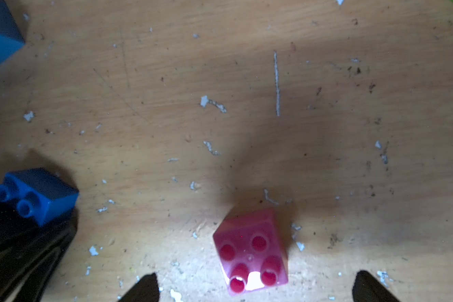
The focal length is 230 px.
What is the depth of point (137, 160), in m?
0.14
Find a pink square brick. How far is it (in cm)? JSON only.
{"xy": [247, 239], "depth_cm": 11.2}
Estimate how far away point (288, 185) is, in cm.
12.9
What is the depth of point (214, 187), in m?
0.14
